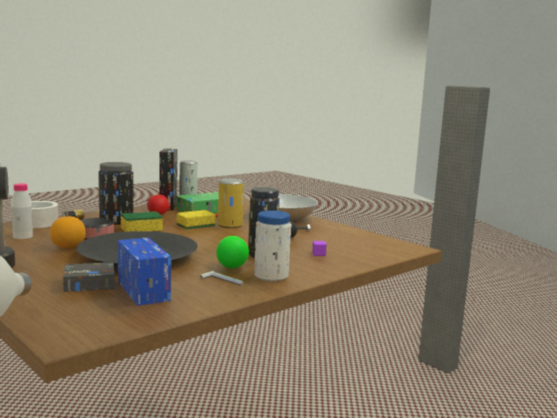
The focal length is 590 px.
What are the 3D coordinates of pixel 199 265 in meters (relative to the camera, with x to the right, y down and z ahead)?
(-0.164, 0.117, 1.235)

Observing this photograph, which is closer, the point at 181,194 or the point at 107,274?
the point at 107,274

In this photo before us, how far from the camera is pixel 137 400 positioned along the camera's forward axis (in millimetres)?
2157

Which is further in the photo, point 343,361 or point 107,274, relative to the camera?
point 343,361

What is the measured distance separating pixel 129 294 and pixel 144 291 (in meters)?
0.057

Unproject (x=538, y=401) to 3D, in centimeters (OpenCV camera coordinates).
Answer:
(99.5, 73.5, 227.5)

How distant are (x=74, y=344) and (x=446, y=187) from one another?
1.815m

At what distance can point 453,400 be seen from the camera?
2254 mm

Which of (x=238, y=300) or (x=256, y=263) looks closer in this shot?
(x=238, y=300)

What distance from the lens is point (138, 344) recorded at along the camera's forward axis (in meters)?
0.888

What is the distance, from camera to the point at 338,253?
1.362 m

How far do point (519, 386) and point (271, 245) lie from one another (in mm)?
1714

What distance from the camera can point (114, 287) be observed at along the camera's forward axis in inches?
42.36

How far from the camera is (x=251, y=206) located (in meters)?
1.278

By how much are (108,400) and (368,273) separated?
1331 mm

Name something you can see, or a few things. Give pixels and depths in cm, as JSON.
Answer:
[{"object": "box", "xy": [144, 271], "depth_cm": 99.6}, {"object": "can", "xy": [188, 177], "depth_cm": 176.7}, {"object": "bottle", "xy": [21, 212], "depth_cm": 135.7}]

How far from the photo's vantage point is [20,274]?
76.2 cm

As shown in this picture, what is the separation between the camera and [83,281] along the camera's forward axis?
1.058 m
